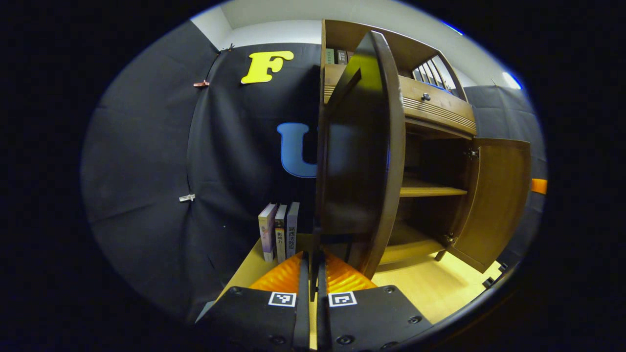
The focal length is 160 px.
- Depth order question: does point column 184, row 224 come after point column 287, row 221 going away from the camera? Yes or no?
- yes
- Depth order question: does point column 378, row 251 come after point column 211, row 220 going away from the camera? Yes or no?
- no
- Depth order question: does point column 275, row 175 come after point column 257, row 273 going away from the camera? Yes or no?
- yes
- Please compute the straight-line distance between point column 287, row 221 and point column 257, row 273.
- 112 mm
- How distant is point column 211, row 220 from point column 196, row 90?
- 436 mm
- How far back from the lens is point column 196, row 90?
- 284 mm
